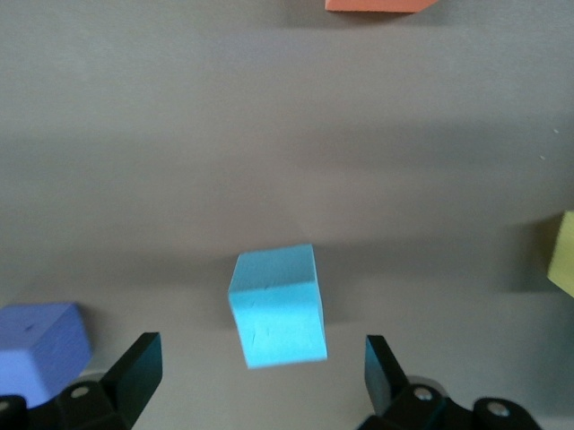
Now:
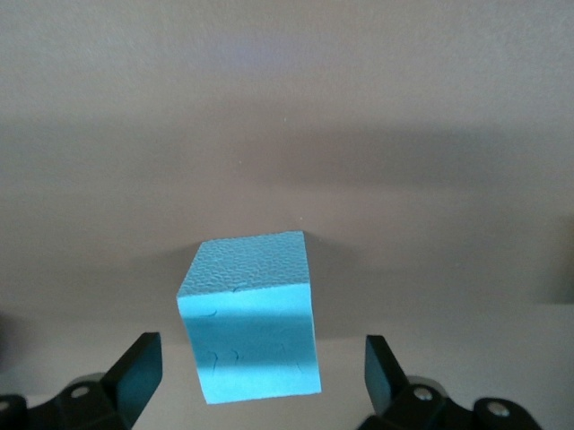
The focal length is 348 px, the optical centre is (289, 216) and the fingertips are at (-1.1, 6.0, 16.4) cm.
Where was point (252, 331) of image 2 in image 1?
[277, 316]
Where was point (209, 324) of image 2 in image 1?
[249, 312]
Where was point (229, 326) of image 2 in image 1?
[262, 313]
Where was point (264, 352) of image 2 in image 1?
[286, 330]
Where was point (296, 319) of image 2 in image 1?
[307, 308]
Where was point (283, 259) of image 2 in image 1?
[298, 265]
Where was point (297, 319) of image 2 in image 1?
[307, 308]
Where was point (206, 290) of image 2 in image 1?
[247, 288]
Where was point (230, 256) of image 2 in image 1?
[260, 264]
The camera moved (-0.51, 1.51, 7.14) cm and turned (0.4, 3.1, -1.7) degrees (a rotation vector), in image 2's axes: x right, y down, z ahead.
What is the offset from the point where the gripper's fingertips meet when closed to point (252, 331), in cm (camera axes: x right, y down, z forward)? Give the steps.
In image 1: (277, 316)
Lens distortion: small
Corrected for the turn = (277, 316) rotated by (-0.4, -3.1, 1.7) degrees = (255, 318)
Shift in y = 318 − 331 = -13 px
Pixels from centre = 318 − 216 = 102 px
Depth = (focal length × move down − pixels from centre × move ahead) / shift = (348 × 1.51 − 102 × 7.14) / (-13) = (525.48 − 728.28) / (-13) = -202.8 / (-13) = 15.6 cm
Right of the camera = (x − centre x) × depth / focal length = (252 − 289) × 15.6 / 348 = -1.7 cm
Down from the camera = (y − centre y) × depth / focal length = (331 − 216) × 15.6 / 348 = 5.2 cm
From the fingertips = (right, down, depth) − fingertips = (-1.7, 5.2, 15.6) − (-1.1, 6.0, 16.4) = (-0.6, -0.8, -0.8) cm
Is that point where the fingertips would close? yes
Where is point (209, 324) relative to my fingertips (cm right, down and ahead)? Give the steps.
In image 1: (249, 312)
Lens distortion: small
Corrected for the turn = (249, 312) rotated by (-0.4, -3.1, 1.7) degrees = (227, 314)
Shift in x = 227 − 209 = 18 px
Pixels from centre = 227 − 289 = -62 px
Depth = (focal length × move right − pixels from centre × move ahead) / shift = (348 × (-0.51) − (-62) × 7.14) / 18 = (-177.48 − (-442.68)) / 18 = 265.2 / 18 = 14.7 cm
Right of the camera = (x − centre x) × depth / focal length = (209 − 289) × 14.7 / 348 = -3.4 cm
Down from the camera = (y − centre y) × depth / focal length = (324 − 216) × 14.7 / 348 = 4.6 cm
From the fingertips = (right, down, depth) − fingertips = (-3.4, 4.6, 14.7) − (-1.1, 6.0, 16.4) = (-2.3, -1.4, -1.7) cm
Is that point where the fingertips would close? maybe
